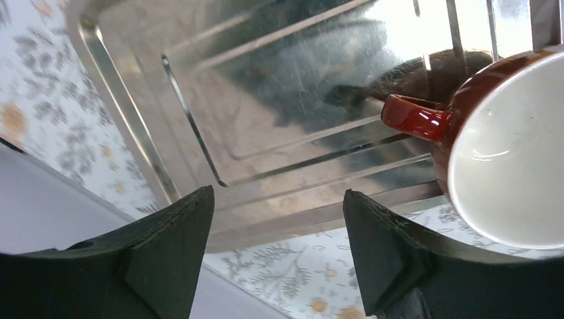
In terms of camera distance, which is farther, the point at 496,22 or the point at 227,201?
the point at 227,201

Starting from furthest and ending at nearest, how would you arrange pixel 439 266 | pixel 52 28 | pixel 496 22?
pixel 52 28
pixel 496 22
pixel 439 266

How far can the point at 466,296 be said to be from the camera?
0.181 ft

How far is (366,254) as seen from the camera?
116mm

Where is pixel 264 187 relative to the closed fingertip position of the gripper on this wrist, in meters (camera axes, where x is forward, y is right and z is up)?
(0.120, -0.016, -0.004)

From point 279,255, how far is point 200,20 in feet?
0.751

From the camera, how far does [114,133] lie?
0.898 feet

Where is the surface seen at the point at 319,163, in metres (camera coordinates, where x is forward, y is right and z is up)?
(0.253, 0.032, -0.001)

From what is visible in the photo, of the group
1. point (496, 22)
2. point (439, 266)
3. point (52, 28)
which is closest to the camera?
point (439, 266)

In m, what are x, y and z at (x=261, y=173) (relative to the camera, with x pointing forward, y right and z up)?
(0.265, -0.021, -0.010)

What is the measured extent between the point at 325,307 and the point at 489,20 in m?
0.299

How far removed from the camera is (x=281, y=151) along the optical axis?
254 mm

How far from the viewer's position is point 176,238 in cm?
9.8

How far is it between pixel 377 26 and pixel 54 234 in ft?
1.193

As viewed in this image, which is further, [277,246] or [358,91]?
[277,246]

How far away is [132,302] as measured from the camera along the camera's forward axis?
70mm

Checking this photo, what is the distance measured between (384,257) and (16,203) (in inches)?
14.75

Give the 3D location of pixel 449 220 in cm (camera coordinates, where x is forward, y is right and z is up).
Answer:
(25.4, 14.9, -5.2)

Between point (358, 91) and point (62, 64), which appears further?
point (62, 64)

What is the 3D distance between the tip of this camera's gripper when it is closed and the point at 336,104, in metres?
0.115

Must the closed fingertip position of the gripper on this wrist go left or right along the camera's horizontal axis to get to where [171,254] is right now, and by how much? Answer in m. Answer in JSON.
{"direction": "left", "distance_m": 0.035}

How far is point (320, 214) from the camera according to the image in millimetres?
271

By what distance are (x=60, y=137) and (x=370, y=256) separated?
1.041 ft

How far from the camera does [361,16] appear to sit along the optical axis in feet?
0.675

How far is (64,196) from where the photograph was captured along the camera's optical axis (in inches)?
12.76

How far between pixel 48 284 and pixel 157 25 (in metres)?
0.233

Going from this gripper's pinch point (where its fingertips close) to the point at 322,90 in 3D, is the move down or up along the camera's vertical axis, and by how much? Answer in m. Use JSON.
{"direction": "up", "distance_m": 0.077}
